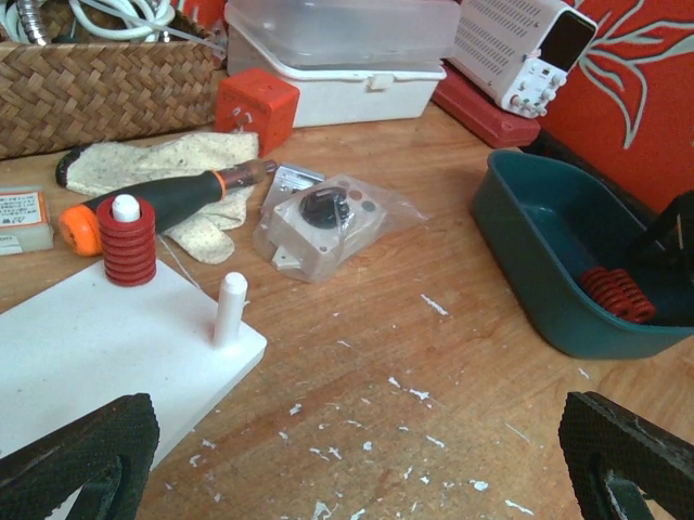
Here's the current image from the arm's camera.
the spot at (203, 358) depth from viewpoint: 9.8 inches
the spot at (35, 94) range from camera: 11.8 inches
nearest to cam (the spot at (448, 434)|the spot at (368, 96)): the spot at (448, 434)
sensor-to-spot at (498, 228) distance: 16.6 inches
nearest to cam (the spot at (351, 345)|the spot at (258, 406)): the spot at (258, 406)
